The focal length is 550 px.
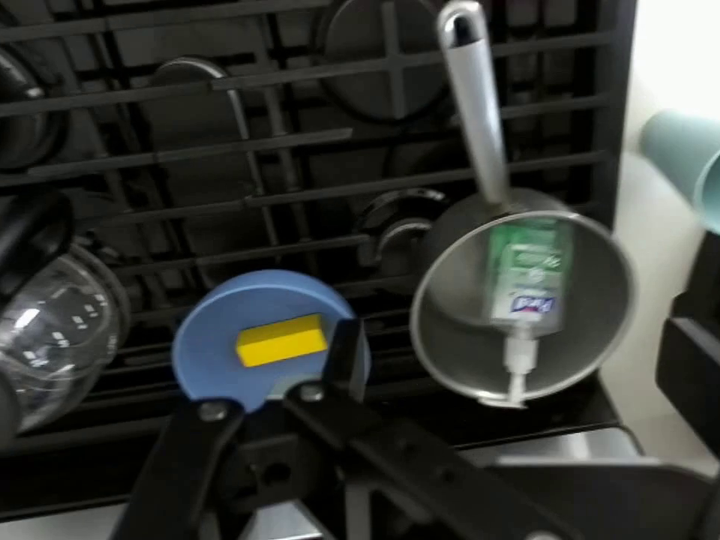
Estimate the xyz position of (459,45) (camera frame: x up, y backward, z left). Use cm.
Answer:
(13.7, -33.3, -6.1)

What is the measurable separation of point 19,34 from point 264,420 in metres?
0.44

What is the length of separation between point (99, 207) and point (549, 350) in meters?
0.43

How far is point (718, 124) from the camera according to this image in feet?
1.33

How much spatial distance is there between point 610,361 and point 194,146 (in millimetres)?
507

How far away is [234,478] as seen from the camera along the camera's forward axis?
0.353ft

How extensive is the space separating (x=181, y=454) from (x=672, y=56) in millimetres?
517

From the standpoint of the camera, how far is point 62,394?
47.1 cm

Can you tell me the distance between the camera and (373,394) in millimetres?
624

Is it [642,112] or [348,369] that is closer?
[348,369]

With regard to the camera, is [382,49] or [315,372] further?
[315,372]

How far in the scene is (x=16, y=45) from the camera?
1.521 feet

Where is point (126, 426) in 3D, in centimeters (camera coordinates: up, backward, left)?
(-17.4, -63.6, 25.7)

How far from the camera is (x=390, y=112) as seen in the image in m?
0.46

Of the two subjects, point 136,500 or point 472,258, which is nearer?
point 136,500

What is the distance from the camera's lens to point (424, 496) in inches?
3.10

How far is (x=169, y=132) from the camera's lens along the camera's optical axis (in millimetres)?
496

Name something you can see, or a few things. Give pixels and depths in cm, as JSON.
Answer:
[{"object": "yellow block", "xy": [282, 339], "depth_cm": 53.8}]
